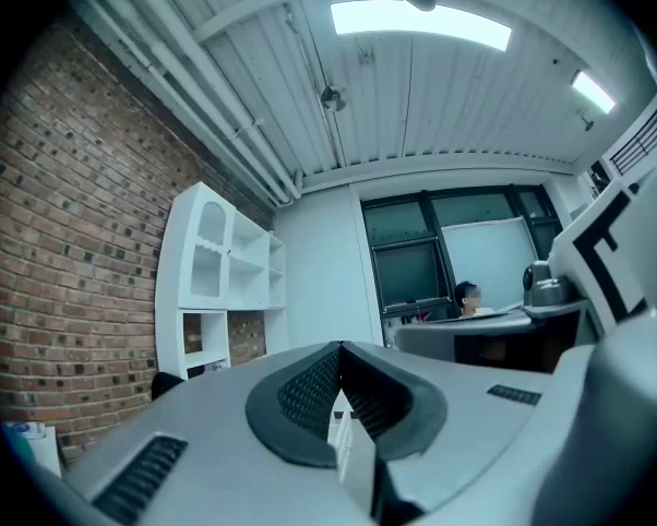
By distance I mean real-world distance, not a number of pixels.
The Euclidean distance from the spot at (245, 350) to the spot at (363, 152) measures 2.43 m.
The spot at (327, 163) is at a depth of 1.90 m.
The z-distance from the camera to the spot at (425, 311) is 1.66 m.
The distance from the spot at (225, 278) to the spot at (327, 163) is 1.80 m.
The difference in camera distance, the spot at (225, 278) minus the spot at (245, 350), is -0.39 m.
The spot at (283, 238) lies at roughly 2.00 m from the camera.
